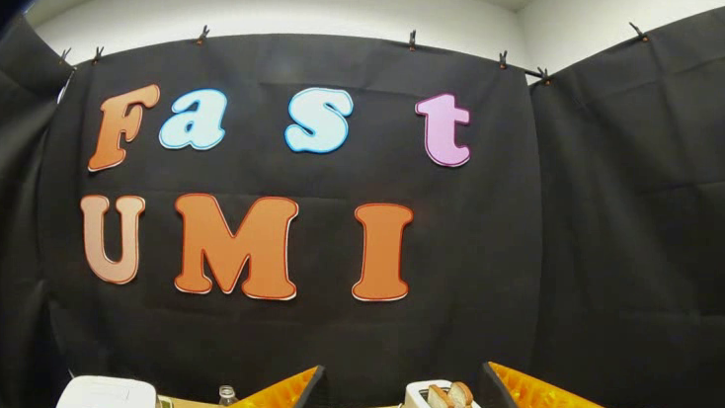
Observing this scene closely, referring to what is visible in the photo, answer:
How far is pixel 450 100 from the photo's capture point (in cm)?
98.1

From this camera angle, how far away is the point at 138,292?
29.10 inches

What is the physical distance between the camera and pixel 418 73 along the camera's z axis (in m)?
0.974

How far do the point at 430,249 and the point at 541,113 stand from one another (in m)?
0.760

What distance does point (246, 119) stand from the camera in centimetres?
85.8

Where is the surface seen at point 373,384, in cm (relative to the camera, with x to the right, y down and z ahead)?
(1.8, 59.3, 79.0)

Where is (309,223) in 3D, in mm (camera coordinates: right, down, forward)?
(-140, 57, 831)

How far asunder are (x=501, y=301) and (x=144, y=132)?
1.281 m

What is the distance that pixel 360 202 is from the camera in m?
0.867

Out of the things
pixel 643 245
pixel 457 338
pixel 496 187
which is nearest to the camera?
pixel 643 245

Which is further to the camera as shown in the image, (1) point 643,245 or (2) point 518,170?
(2) point 518,170

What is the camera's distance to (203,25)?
36.00 inches

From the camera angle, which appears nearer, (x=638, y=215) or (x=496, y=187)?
(x=638, y=215)

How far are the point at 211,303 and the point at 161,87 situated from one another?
2.584 feet

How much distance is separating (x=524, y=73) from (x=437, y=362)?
1264 millimetres

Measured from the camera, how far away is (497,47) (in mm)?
1577

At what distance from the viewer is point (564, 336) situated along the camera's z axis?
2.470ft

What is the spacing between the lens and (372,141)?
0.900m

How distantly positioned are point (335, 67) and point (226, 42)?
16.18 inches

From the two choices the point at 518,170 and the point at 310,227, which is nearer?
the point at 310,227

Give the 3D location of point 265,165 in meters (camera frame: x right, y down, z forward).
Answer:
(-0.266, -0.121, 0.839)

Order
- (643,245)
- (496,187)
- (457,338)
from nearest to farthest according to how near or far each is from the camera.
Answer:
1. (643,245)
2. (457,338)
3. (496,187)

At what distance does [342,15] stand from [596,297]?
158.8 cm
